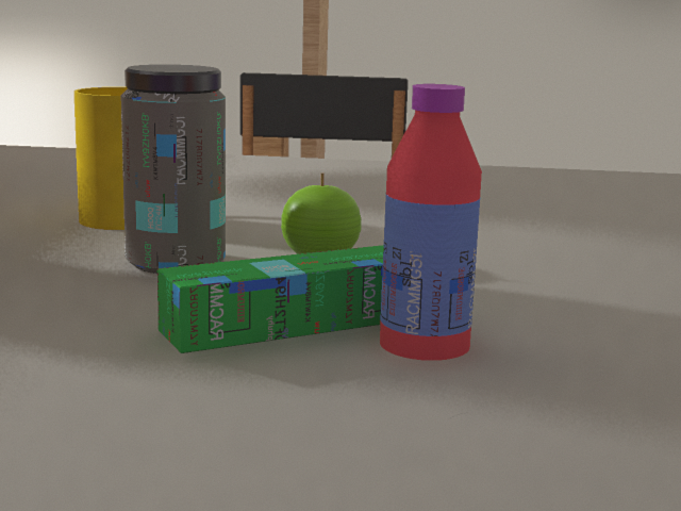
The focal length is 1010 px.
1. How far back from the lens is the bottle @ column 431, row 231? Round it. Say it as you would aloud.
twenty-two inches
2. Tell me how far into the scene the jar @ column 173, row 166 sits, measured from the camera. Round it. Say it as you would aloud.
twenty-eight inches
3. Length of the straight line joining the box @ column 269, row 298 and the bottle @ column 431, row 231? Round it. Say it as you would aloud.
four inches
